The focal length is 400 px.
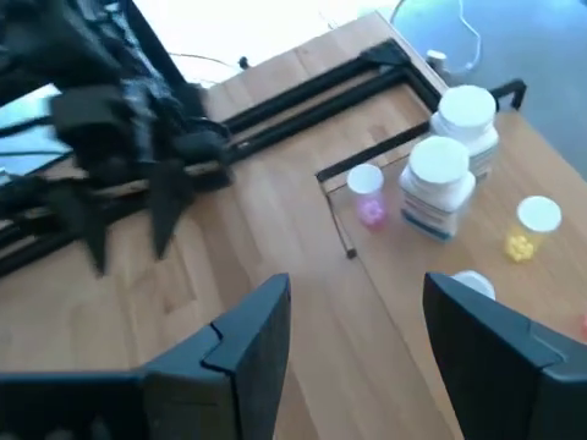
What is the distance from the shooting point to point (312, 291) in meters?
0.484

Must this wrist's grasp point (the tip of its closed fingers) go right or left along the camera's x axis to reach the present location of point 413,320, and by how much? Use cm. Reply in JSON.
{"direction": "right", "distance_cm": 7.3}

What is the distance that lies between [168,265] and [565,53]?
1.833 m

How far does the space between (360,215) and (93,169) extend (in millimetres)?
227

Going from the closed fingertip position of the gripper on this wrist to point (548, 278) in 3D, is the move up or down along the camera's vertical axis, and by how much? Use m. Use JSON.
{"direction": "down", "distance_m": 0.025}

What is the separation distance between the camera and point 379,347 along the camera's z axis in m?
0.433

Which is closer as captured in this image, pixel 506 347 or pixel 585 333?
pixel 506 347

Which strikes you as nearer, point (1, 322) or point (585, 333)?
point (585, 333)

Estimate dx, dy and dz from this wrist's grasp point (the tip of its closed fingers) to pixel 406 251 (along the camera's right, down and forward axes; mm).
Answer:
(75, 7, 214)

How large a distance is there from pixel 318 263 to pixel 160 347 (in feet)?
0.728

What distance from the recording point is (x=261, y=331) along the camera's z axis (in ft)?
0.235

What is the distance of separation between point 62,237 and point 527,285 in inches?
24.16

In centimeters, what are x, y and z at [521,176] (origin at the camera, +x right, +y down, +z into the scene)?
(19.7, -3.7, 32.5)

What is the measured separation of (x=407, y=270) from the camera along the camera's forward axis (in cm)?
31.5

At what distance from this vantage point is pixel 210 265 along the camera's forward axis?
538 mm

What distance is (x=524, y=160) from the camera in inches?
13.04

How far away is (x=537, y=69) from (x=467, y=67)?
0.915ft

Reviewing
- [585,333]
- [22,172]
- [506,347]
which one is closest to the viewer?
[506,347]

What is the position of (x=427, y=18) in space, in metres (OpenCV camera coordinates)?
(0.653, -0.980, 1.871)

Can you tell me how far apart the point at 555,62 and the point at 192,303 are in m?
1.778

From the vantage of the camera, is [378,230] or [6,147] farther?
[6,147]

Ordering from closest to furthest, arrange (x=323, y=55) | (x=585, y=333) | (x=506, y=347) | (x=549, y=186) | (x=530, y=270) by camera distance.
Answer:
(x=506, y=347), (x=585, y=333), (x=530, y=270), (x=549, y=186), (x=323, y=55)

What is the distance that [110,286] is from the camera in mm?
565

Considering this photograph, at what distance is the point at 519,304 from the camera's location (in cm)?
28.0

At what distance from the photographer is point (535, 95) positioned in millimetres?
1512

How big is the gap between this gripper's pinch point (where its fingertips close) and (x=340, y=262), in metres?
0.388

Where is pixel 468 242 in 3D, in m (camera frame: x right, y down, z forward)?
(0.143, 0.018, 0.311)
